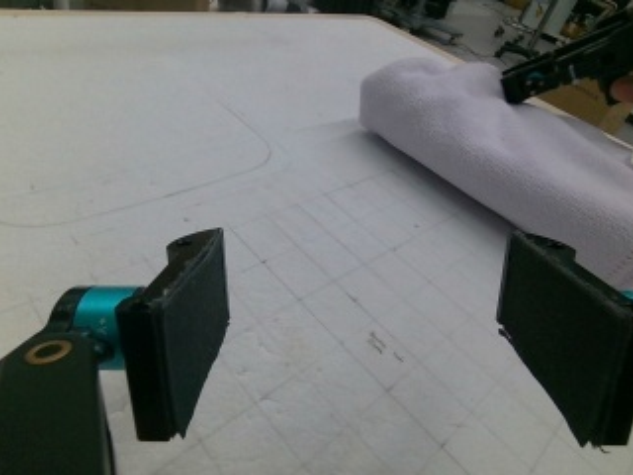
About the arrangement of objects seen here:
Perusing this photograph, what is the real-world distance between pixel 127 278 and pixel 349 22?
0.463 m

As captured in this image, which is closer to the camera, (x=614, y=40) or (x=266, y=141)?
(x=266, y=141)

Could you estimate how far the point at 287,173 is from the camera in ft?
0.774

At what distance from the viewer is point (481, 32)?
3.743m

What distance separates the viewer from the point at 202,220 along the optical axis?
19.2 cm

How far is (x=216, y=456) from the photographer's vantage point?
12.0 cm

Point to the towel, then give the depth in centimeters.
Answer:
(519,149), 23.6 centimeters

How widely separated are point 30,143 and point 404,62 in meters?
0.214

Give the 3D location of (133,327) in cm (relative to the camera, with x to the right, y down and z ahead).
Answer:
(-2.8, 1.4, 6.7)

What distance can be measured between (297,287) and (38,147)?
14.2 centimetres

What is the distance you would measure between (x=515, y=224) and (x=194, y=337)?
207 millimetres

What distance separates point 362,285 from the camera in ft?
0.604

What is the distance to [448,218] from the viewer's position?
0.786 ft

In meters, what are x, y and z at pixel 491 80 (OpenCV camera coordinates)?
(0.132, -0.118, 0.320)

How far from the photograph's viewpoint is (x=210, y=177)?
21.8 centimetres

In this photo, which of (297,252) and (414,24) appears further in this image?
(414,24)

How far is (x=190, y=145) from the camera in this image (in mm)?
235
